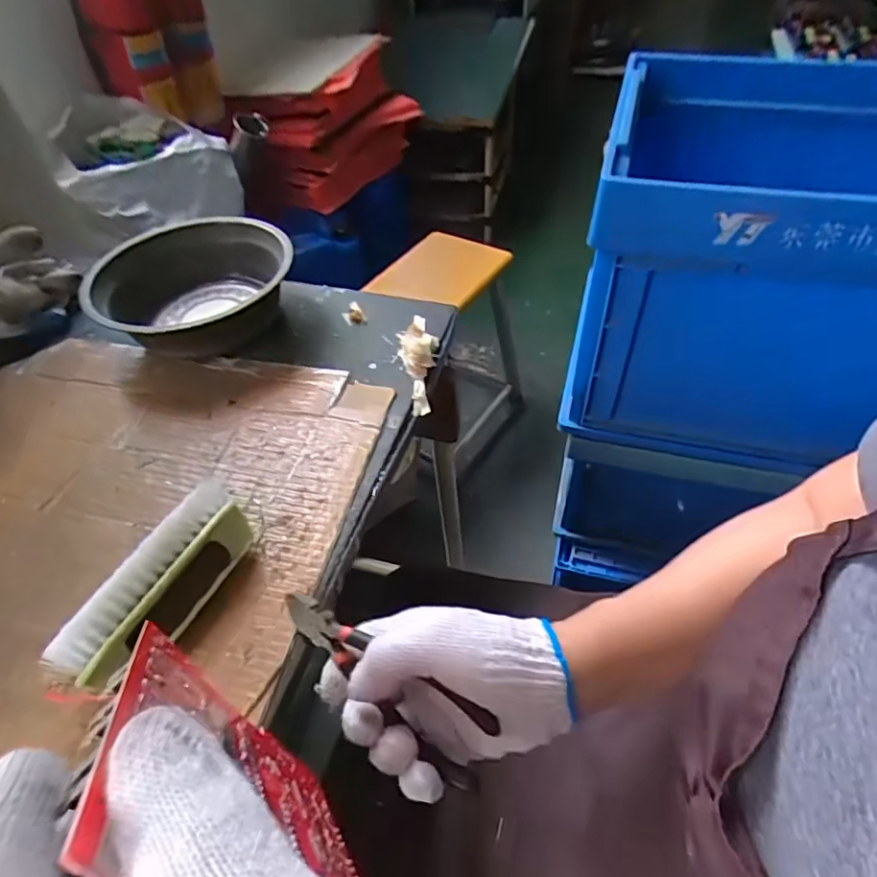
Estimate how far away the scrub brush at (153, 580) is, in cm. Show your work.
Edges: (229, 490), (56, 679)
Real span parallel to the image plane ≈ 15.9 cm
Span in pixels = √((229 − 56)² + (679 − 490)²) = 256 px
Focal length ≈ 550 px
Depth = focal length × real span / span in pixels = 550 × 15.9 / 256 = 34.2 cm
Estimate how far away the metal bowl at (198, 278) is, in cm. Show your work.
Edges: (78, 290), (281, 289)
Real span parallel to the image plane ≈ 20.8 cm
Span in pixels = √((281 − 78)² + (290 − 289)²) = 203 px
Depth = focal length × real span / span in pixels = 550 × 20.8 / 203 = 56.4 cm
